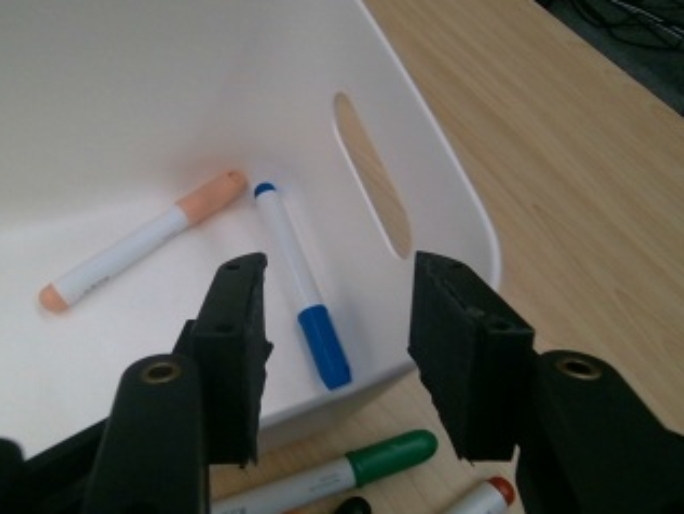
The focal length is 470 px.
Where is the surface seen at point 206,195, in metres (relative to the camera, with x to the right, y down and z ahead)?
(-0.081, -0.037, 0.274)

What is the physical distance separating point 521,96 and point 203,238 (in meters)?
0.279

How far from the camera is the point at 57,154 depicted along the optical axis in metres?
0.231

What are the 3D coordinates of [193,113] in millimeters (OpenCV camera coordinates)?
(-80, -77, 245)

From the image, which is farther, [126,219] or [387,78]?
[126,219]

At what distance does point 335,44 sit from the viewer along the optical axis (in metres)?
0.194

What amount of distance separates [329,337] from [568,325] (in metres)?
0.154

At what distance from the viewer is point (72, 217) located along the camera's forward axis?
257 mm

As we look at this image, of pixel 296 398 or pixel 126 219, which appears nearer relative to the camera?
pixel 296 398

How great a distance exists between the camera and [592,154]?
371mm

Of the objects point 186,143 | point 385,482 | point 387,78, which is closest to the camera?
point 387,78

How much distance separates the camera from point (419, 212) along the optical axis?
0.549 feet

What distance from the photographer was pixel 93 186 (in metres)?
0.256

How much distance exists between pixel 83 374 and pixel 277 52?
18.7 centimetres

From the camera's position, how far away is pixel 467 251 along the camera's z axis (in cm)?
14.2

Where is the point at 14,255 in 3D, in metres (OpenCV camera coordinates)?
(-0.184, -0.001, 0.246)

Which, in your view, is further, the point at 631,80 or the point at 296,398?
the point at 631,80

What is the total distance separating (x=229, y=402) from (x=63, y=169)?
227mm

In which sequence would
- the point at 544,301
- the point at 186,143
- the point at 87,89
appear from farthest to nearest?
the point at 544,301 → the point at 186,143 → the point at 87,89

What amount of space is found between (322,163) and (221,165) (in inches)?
2.96

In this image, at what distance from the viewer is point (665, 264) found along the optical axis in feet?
1.096

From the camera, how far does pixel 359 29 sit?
17.6 cm

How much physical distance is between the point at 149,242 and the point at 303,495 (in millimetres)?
158
